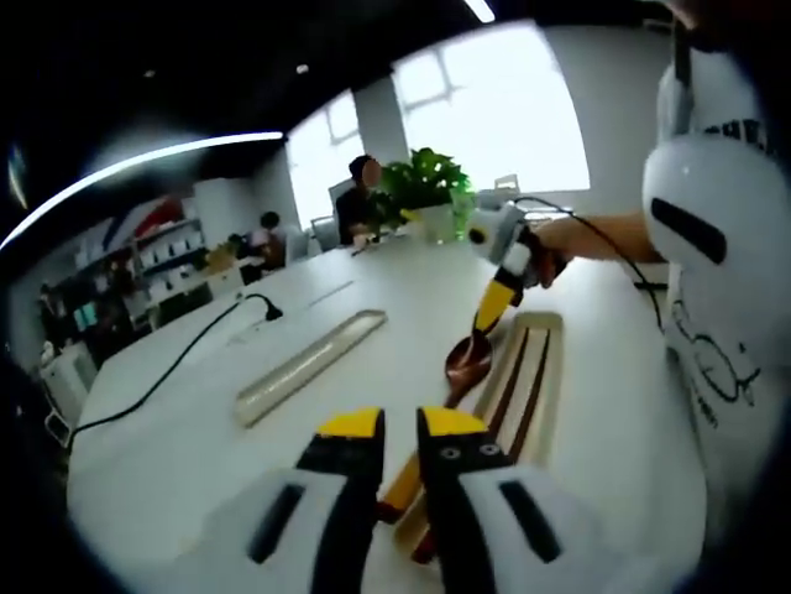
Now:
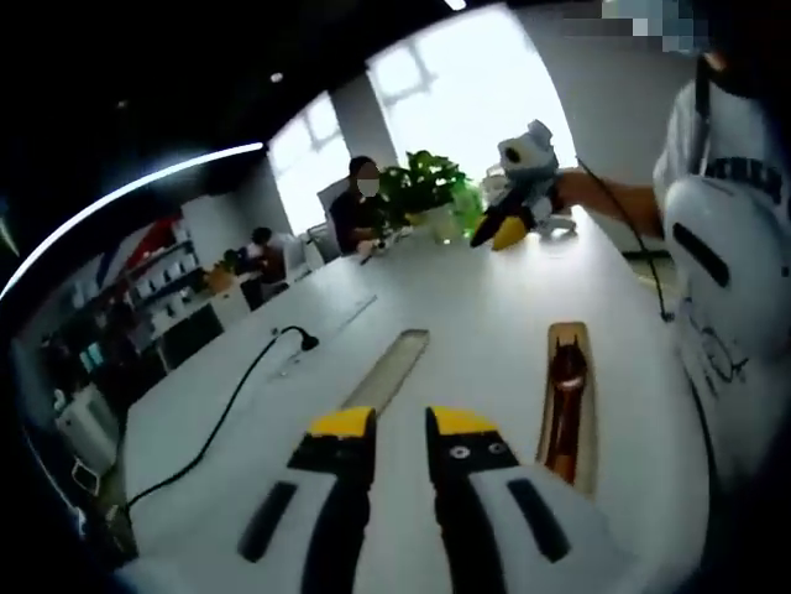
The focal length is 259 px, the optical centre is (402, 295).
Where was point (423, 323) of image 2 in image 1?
[384, 306]
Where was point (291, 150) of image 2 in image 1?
[309, 143]
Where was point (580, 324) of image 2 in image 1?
[555, 317]
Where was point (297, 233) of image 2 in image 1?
[304, 227]
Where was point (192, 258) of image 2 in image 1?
[198, 236]
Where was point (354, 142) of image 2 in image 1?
[370, 144]
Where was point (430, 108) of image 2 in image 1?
[449, 117]
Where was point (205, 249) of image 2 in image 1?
[213, 229]
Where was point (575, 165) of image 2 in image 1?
[586, 186]
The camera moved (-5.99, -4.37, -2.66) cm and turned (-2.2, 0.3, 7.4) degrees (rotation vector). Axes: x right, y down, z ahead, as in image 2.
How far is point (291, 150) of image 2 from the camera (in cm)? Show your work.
In image 1: (309, 143)
Lens distortion: too large to triangulate
Depth by eye ≈ 331.8 cm
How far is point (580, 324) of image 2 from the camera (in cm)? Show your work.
In image 1: (555, 317)
Lens distortion: too large to triangulate
Depth by eye ≈ 25.9 cm
